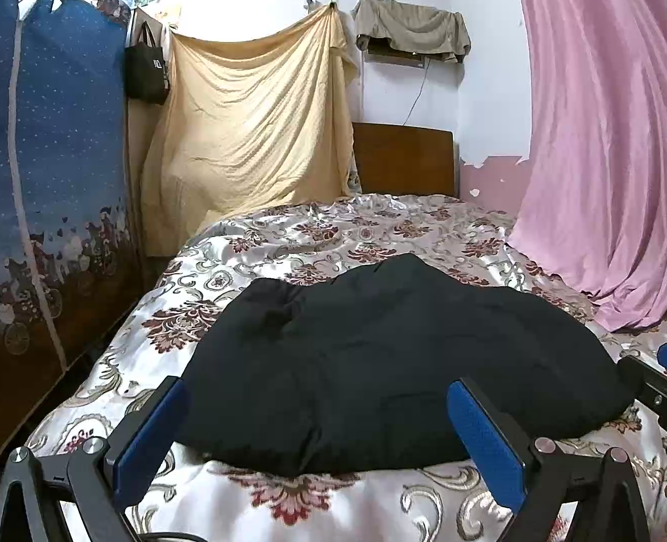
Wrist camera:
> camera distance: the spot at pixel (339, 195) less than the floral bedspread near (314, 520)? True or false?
False.
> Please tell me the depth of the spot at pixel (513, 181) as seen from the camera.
Close to 140.6 cm.
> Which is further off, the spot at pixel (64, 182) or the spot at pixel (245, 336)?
The spot at pixel (64, 182) is the farther one.
